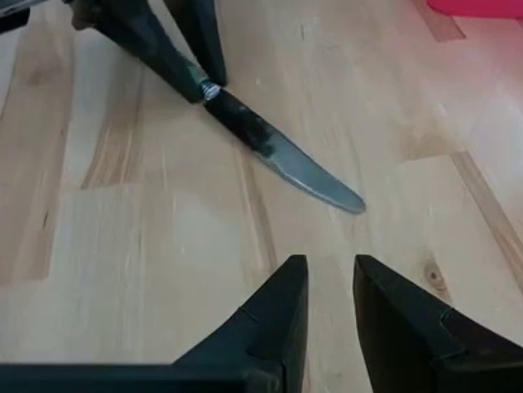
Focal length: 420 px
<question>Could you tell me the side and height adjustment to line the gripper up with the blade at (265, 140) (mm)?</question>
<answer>left 28 mm, up 7 mm</answer>
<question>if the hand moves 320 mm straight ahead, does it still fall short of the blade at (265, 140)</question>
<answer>no</answer>
